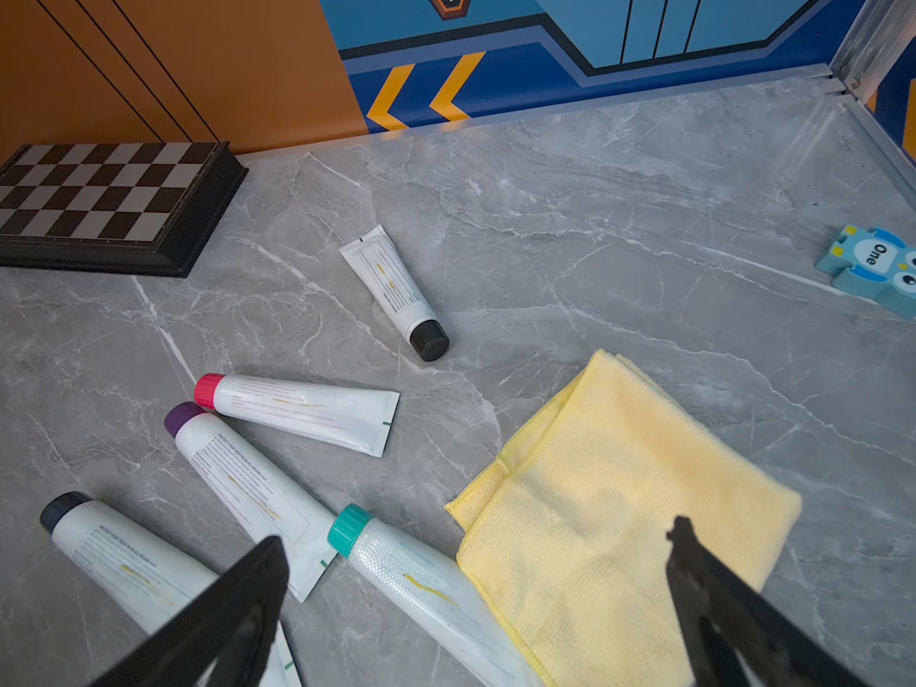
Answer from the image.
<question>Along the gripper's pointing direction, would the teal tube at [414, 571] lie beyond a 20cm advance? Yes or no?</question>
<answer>No</answer>
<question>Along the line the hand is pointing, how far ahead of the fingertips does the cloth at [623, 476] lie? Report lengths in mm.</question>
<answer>Approx. 130mm</answer>
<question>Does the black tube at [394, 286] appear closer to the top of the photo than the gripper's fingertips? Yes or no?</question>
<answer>Yes</answer>
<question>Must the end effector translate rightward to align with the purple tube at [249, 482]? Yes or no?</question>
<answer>No</answer>
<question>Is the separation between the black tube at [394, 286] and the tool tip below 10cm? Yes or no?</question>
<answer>No</answer>
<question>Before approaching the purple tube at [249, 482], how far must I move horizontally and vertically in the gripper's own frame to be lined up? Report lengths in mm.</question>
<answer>169mm to the left, 129mm down</answer>
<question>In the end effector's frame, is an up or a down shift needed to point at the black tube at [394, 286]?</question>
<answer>Down</answer>
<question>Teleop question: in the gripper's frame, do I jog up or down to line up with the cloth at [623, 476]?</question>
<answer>Down</answer>
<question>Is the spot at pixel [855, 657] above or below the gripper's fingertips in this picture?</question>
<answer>Below</answer>
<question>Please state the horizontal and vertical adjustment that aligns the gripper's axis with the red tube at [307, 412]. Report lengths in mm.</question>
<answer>135mm to the left, 97mm down</answer>
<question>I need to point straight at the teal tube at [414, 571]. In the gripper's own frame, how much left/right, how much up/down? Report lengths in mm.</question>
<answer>40mm to the left, 140mm down</answer>
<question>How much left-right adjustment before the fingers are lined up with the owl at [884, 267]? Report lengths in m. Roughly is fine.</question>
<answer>0.31m to the right</answer>
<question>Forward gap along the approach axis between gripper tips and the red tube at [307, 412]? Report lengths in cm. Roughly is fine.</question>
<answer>Approx. 18cm</answer>
